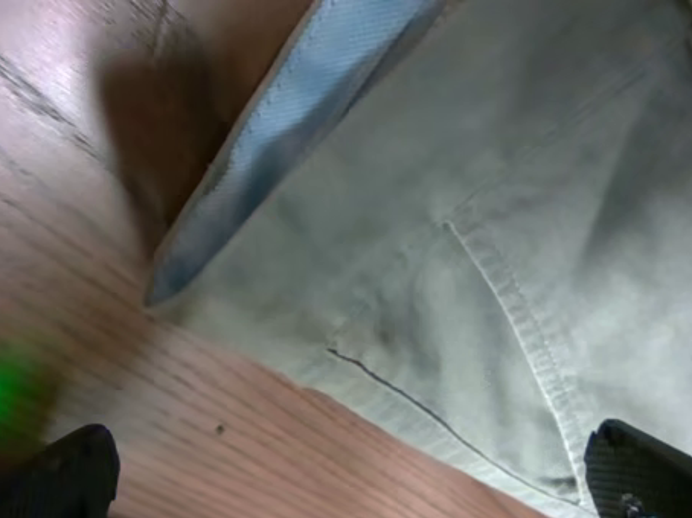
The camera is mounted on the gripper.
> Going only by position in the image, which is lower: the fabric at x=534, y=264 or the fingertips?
the fingertips
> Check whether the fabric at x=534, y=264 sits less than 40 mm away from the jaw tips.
no
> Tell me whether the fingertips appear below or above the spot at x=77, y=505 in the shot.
above
